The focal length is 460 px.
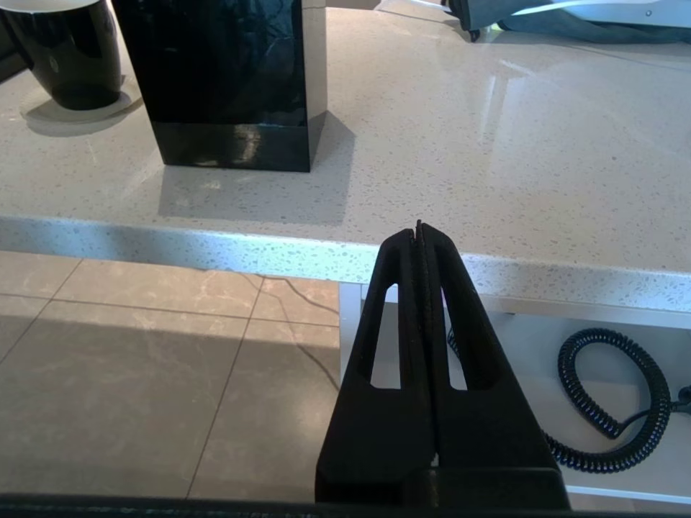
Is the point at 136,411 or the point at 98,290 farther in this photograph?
the point at 98,290

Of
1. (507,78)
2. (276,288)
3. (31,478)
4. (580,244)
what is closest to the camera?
(580,244)

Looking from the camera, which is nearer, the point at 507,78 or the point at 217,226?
the point at 217,226

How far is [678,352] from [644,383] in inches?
3.98

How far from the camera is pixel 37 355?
3.898 ft

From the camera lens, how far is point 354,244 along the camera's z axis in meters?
0.31

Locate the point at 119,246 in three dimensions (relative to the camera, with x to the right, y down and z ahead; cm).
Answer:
(-15.8, -0.9, 34.0)

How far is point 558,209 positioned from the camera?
0.33m

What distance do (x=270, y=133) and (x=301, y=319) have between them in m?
0.89

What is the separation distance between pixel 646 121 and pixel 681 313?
0.712 feet

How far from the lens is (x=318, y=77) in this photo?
372 mm

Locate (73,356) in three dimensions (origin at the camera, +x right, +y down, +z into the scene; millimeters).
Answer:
(-663, 240, 1181)

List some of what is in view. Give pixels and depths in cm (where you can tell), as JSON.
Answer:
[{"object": "coiled black cord", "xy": [607, 403]}, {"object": "tiled floor", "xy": [96, 344], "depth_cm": 120.0}]

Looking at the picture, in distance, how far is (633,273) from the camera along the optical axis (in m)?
0.29

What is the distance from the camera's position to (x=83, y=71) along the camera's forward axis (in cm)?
44.8

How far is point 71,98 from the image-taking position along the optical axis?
46.5cm

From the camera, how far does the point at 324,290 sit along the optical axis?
128.8cm

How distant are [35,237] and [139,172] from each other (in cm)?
8.8
